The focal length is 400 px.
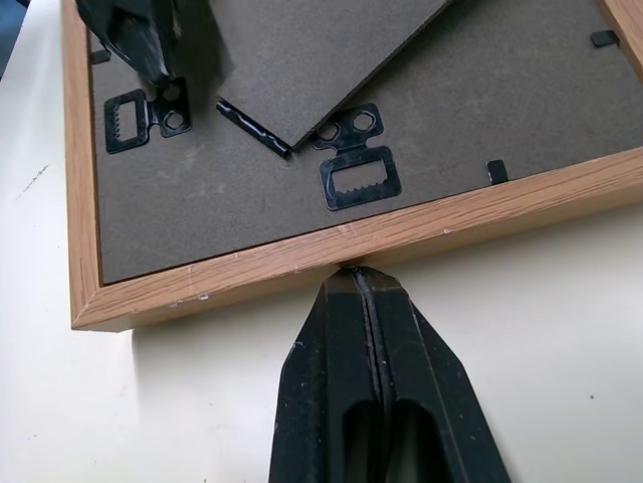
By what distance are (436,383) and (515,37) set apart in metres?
0.106

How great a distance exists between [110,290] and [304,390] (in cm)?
6.8

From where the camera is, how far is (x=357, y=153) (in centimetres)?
10.8

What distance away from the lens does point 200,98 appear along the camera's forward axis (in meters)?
0.122

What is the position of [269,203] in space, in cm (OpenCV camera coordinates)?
(-1.2, -1.0, 10.6)

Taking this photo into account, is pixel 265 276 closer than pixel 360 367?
No

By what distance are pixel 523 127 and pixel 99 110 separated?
0.424 ft

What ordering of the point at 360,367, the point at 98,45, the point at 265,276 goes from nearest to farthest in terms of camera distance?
the point at 360,367 → the point at 265,276 → the point at 98,45

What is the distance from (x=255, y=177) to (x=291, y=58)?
3.9 centimetres

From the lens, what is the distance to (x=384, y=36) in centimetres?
11.3

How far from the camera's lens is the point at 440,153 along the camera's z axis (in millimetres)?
104

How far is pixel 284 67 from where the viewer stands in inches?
4.60

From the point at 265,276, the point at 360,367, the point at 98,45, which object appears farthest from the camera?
the point at 98,45

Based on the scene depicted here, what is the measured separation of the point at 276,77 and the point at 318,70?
0.013 meters

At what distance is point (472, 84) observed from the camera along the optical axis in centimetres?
11.1

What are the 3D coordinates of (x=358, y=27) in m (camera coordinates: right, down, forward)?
(0.012, -0.063, 0.116)

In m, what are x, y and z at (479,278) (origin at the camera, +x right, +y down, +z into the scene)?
(0.047, 0.011, 0.113)

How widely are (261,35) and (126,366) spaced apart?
0.113 metres

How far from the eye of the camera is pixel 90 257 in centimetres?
10.7

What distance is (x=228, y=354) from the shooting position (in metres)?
0.121

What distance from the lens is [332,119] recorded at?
0.113 meters

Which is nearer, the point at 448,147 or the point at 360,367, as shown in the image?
the point at 360,367
